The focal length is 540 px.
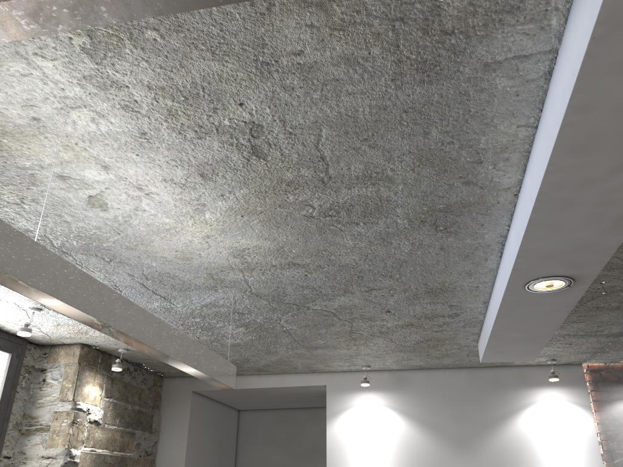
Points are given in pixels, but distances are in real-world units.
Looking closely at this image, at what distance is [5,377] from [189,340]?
226cm

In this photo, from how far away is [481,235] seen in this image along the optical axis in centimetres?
227

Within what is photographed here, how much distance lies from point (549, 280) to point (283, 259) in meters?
1.18

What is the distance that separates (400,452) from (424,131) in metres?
3.62

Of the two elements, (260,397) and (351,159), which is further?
(260,397)

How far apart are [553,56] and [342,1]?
55cm

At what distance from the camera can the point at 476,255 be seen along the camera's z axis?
2.46m

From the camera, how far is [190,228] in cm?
223

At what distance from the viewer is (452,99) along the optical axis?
4.87 feet

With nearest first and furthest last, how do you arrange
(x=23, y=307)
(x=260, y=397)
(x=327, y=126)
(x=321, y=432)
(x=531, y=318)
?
1. (x=327, y=126)
2. (x=531, y=318)
3. (x=23, y=307)
4. (x=260, y=397)
5. (x=321, y=432)

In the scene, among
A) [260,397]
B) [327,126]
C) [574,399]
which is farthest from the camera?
[260,397]

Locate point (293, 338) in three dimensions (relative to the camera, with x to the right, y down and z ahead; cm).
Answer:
(-13, 75, 384)

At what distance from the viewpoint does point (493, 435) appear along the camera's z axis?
4.42 meters

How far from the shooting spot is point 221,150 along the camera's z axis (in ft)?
5.63

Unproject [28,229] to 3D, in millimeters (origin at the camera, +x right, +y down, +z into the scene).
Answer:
(-1184, -17, 2260)

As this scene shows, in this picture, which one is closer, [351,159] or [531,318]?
[351,159]

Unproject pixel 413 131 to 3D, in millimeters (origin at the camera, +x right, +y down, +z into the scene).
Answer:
(306, -306, 1619)

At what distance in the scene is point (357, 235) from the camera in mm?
2283

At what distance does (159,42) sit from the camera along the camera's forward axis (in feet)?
4.29

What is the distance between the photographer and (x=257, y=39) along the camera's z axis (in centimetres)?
129

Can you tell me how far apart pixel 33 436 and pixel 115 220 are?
248cm

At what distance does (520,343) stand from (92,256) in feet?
8.31

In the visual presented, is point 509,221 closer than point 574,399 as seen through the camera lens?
Yes
